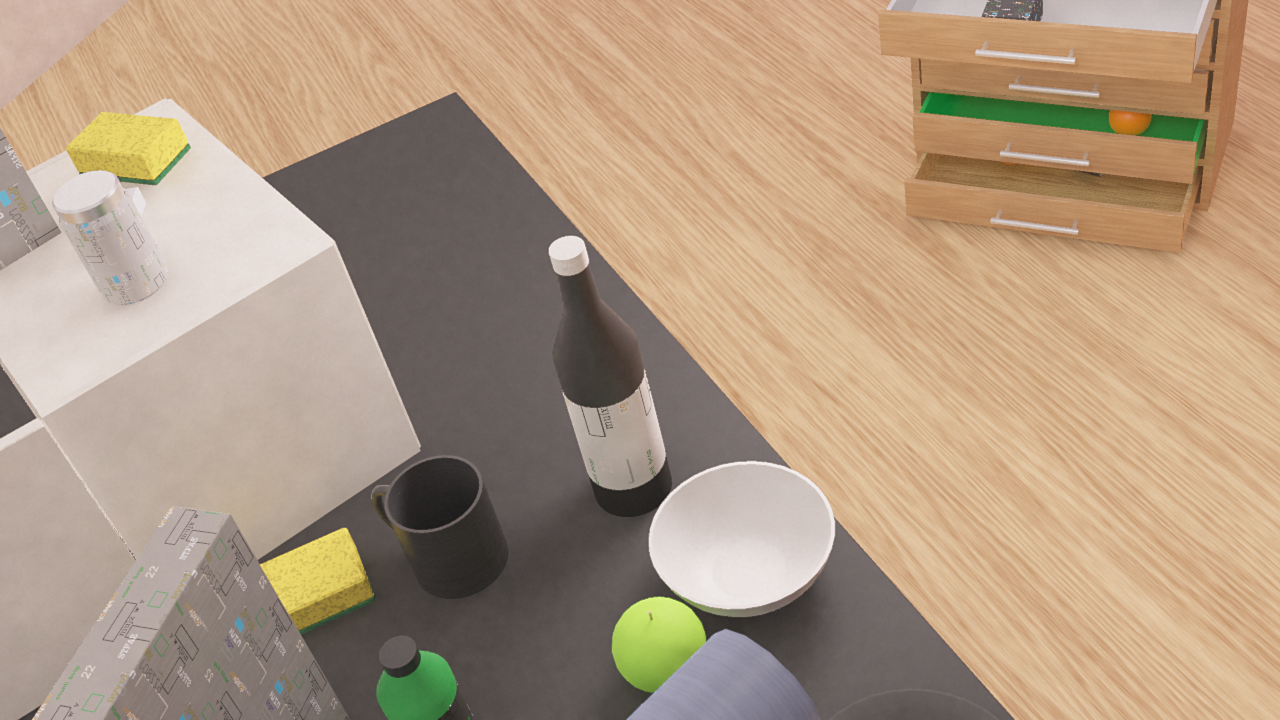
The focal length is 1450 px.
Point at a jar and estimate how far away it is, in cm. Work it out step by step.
Position in the image: (110, 237)
Endpoints: (76, 176), (142, 299)
Size in the image = sqrt((142 - 76)**2 + (299 - 176)**2) = 140 px
Actual size ~ 11.8 cm
Distance = focal length * actual size / size in the image = 1450 * 11.8 / 140 = 122.2 cm
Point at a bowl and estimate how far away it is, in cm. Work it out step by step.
Position in the image: (742, 538)
Endpoints: (649, 539), (833, 539)
Size in the image = 833 - 649 = 184 px
Actual size ~ 16.1 cm
Distance = focal length * actual size / size in the image = 1450 * 16.1 / 184 = 126.9 cm
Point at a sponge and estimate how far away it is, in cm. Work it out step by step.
Position in the image: (320, 580)
Endpoints: (303, 546), (336, 618)
Size in the image = sqrt((336 - 303)**2 + (618 - 546)**2) = 79 px
Actual size ~ 7.7 cm
Distance = focal length * actual size / size in the image = 1450 * 7.7 / 79 = 141.3 cm
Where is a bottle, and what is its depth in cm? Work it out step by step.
Position in the image: (606, 392)
Endpoints: (561, 386), (643, 365)
Size in the image = sqrt((643 - 561)**2 + (386 - 365)**2) = 85 px
Actual size ~ 7.4 cm
Distance = focal length * actual size / size in the image = 1450 * 7.4 / 85 = 126.2 cm
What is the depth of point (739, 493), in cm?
132.9
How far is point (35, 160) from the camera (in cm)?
365.6
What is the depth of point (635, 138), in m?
3.254
